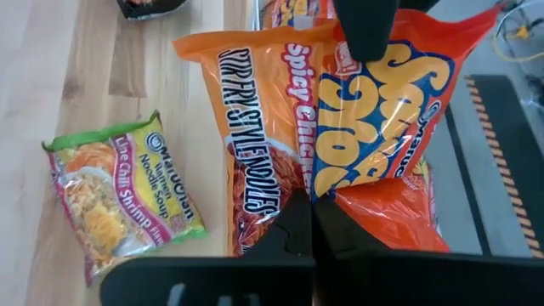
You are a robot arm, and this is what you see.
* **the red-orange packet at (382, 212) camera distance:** 4.2 in
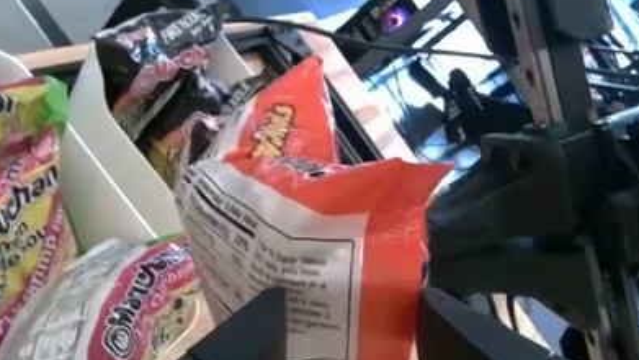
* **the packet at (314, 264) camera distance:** 4.1 in
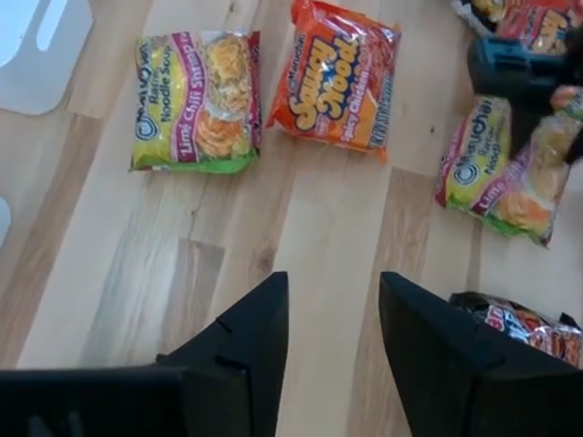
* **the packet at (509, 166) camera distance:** 13.2 in
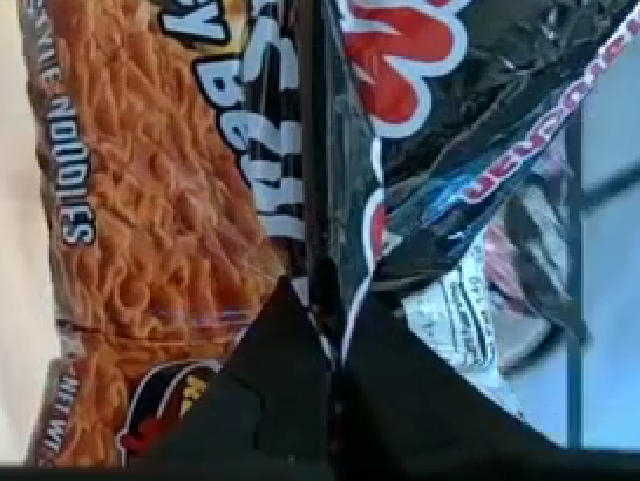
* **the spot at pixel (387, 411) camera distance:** 2.8 in
